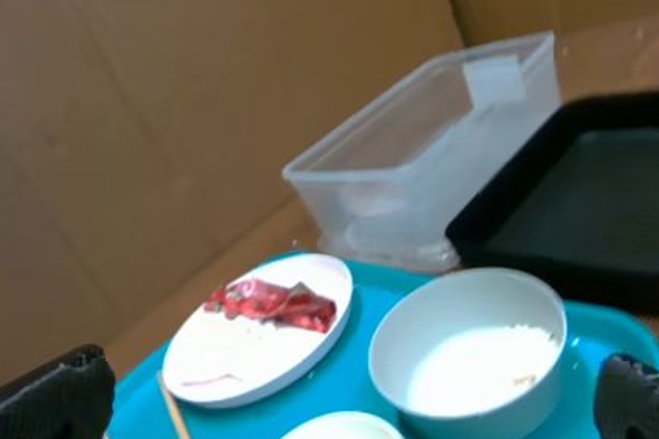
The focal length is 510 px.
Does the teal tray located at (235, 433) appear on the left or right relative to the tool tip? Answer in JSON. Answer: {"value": "left"}
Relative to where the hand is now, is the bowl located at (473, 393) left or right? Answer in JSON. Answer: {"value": "right"}
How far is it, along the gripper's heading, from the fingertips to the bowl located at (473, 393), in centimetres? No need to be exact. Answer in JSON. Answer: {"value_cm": 16}
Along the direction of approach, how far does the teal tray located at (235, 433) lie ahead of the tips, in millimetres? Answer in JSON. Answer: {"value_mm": 186}
